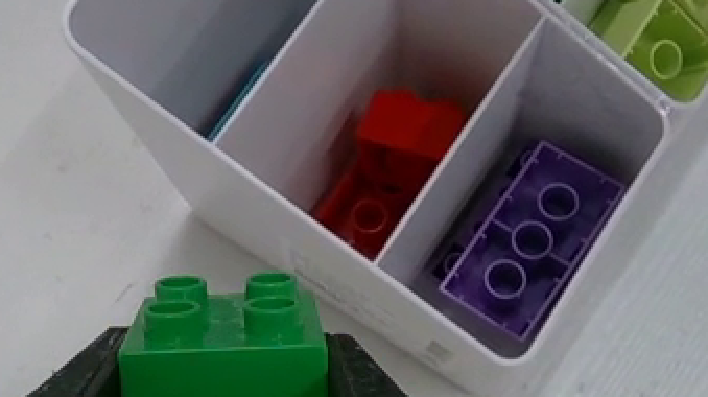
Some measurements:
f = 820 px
1. Relative to the bright green brick @ x=222, y=375, where is the purple brick @ x=518, y=260 along the camera's left/right, up/down and forward/back axes? Answer in millimetres.
right: 90 millimeters; up: 17 millimeters; forward: 143 millimeters
2. Considering only width, is the purple brick @ x=518, y=260 too wide to pass between fingers opened to 10 millimeters? (Y/N)
Y
